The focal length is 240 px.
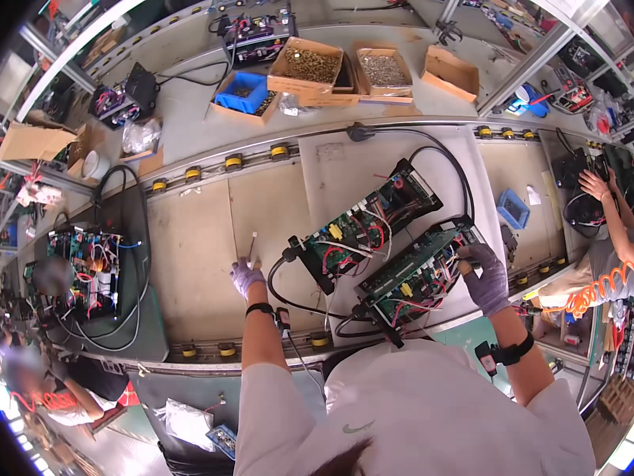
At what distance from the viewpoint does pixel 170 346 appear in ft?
2.212

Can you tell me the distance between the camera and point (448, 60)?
0.688 metres

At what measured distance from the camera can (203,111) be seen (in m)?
0.670

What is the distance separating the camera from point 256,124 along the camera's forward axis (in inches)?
26.54

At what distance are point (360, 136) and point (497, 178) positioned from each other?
613 mm

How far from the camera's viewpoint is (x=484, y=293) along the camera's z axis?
0.327m

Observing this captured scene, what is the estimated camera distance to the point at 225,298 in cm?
70.1

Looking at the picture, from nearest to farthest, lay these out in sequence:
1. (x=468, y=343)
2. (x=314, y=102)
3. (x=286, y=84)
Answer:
(x=286, y=84), (x=314, y=102), (x=468, y=343)

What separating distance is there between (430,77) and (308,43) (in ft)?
1.401

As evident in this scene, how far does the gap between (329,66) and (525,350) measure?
858 millimetres

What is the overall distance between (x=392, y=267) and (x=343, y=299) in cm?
15.4

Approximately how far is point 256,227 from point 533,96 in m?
1.279

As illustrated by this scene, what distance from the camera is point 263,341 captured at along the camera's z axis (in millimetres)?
419

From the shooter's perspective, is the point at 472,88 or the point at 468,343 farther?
the point at 468,343

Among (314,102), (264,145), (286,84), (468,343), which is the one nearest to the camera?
(286,84)

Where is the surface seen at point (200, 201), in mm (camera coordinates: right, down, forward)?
(-393, -120, 747)

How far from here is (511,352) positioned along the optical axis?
27.9 cm

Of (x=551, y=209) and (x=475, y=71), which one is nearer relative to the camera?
(x=475, y=71)

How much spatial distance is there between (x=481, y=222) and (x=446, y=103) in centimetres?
42.5

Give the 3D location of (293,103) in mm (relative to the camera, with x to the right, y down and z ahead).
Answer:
(-75, -402, 652)

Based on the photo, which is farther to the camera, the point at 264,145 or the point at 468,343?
the point at 468,343

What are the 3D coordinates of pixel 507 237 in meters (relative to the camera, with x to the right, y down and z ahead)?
(0.713, -0.001, 0.709)

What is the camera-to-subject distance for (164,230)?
0.753 metres
